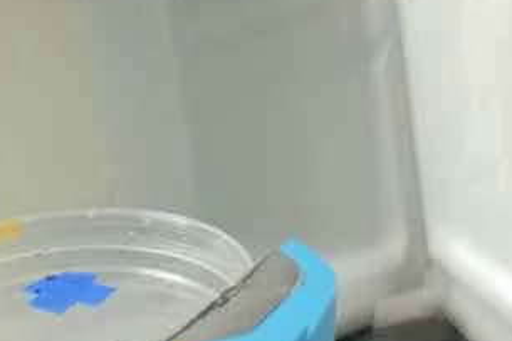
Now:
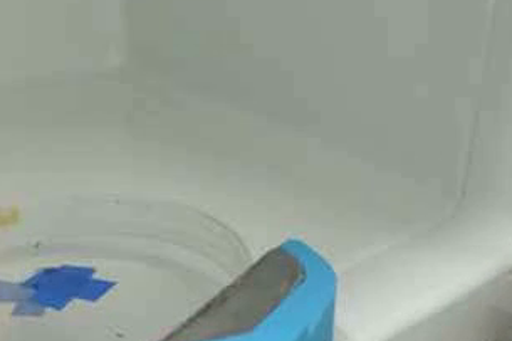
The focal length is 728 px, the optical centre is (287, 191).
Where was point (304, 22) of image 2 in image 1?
[288, 173]
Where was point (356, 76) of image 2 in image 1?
[316, 192]
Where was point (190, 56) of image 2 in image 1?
[235, 209]
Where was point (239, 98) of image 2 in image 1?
[263, 225]
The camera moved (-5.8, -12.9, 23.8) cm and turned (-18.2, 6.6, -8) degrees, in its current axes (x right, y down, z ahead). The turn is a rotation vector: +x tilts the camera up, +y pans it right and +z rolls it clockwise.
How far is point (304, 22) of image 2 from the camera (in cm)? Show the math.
In image 1: (288, 173)
Lens distortion: small
Corrected for the turn = (288, 173) rotated by (18.2, -6.6, 8) degrees = (220, -75)
Parallax in y = -75 − 22 = -97 px
Pixels from centre = -75 − 191 = -266 px
Depth = (focal length × move down − pixels from centre × move ahead) / parallax = (728 × (-12.9) − (-266) × 23.8) / (-97) = (-9391.2 − (-6330.8)) / (-97) = -3060.4 / (-97) = 31.6 cm
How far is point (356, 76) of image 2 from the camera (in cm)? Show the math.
In image 1: (316, 192)
Lens distortion: small
Corrected for the turn = (316, 192) rotated by (18.2, -6.6, 8) degrees = (247, -49)
Parallax in y = -49 − 76 = -125 px
Pixels from centre = -49 − 191 = -240 px
Depth = (focal length × move down − pixels from centre × move ahead) / parallax = (728 × (-12.9) − (-240) × 23.8) / (-125) = (-9391.2 − (-5712)) / (-125) = -3679.2 / (-125) = 29.4 cm
